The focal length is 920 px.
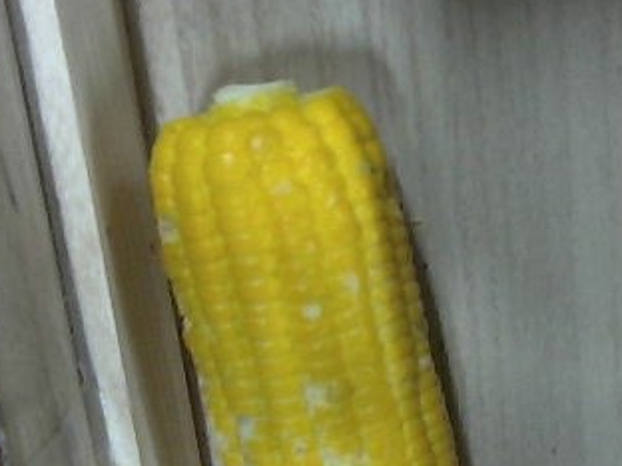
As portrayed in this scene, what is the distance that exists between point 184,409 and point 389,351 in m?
0.062

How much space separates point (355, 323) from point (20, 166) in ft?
0.222

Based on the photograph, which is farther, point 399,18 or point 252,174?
point 399,18

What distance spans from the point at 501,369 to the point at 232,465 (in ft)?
0.237

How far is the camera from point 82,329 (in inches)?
7.32

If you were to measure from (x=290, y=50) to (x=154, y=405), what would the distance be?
0.084 m

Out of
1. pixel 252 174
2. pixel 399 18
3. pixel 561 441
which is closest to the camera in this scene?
pixel 252 174

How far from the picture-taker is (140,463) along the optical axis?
0.193 metres

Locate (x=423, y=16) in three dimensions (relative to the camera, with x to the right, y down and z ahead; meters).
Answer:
(0.025, -0.049, 0.205)

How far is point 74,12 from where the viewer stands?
18.0 centimetres

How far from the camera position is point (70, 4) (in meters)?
0.179

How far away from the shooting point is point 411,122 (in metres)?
0.212

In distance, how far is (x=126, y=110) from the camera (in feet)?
0.668

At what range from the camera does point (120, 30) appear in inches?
8.09

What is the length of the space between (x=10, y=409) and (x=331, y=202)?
66 millimetres

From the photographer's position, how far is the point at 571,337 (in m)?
0.220

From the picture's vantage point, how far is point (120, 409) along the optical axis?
0.190 m

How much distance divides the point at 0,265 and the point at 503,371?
12.1 cm

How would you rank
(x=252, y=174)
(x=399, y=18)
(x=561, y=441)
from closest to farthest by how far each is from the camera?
(x=252, y=174) < (x=399, y=18) < (x=561, y=441)

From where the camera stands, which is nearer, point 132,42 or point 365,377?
point 365,377

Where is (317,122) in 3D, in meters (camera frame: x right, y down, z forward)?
(0.001, -0.021, 0.176)

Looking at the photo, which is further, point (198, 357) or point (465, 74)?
point (465, 74)

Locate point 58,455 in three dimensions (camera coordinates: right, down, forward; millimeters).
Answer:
(-46, 41, 175)
